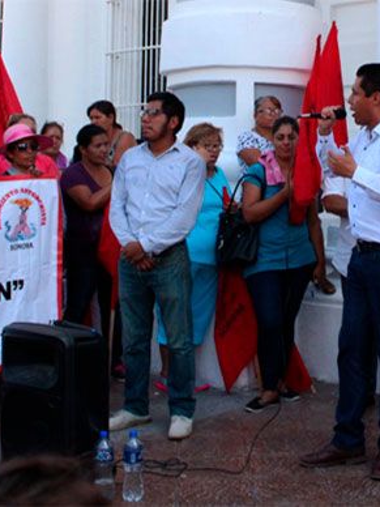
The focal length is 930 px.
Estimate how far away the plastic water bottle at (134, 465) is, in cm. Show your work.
Edge pixels: (133, 428), (133, 502)
Actual span ≈ 35.9 cm
Span in the image = 502 − 428 = 74 px
Distance = focal length × actual span ÷ span in the image = 930 × 35.9 ÷ 74 = 451.2 cm
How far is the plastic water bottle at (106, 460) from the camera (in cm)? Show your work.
Edge pixels: (105, 430), (105, 495)
Actual span ≈ 31.7 cm
Span in the image = 495 − 430 = 65 px
Distance = focal length × actual span ÷ span in the image = 930 × 31.7 ÷ 65 = 453.6 cm
